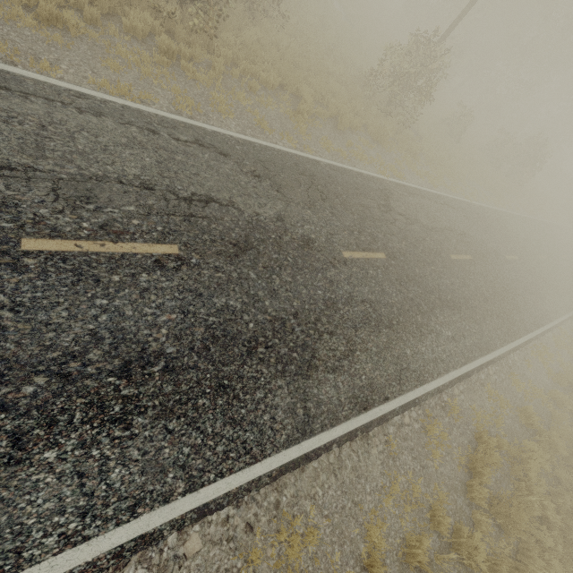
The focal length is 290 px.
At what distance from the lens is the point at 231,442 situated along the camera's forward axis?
4105mm

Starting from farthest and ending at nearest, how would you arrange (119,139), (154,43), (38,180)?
(154,43) → (119,139) → (38,180)

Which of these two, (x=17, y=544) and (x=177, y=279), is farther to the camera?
(x=177, y=279)

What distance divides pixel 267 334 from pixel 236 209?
9.02ft

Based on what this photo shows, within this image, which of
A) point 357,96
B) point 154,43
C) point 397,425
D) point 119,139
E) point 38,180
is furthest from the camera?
point 357,96

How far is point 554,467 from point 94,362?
12.5 m

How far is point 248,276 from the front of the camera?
215 inches

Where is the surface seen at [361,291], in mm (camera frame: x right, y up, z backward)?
(1839, -121, -7047)

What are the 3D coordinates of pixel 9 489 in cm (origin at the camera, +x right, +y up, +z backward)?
(-276, -202, -285)

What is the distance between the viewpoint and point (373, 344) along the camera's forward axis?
21.3 ft

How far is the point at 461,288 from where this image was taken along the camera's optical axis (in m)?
10.0

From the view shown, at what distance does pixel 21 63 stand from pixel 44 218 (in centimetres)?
366

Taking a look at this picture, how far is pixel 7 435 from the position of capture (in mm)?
2986

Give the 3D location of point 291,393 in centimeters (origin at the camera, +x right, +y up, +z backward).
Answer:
(8, -184, -491)

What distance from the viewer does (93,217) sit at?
4.41m

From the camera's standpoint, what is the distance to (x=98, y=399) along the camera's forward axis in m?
3.50

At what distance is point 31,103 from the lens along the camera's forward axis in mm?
4801

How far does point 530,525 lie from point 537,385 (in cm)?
526

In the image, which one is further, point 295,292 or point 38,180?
point 295,292

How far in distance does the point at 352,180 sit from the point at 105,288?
8096 mm

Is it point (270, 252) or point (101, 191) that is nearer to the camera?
point (101, 191)

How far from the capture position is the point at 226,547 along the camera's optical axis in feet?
12.2

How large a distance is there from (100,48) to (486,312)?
44.7 feet
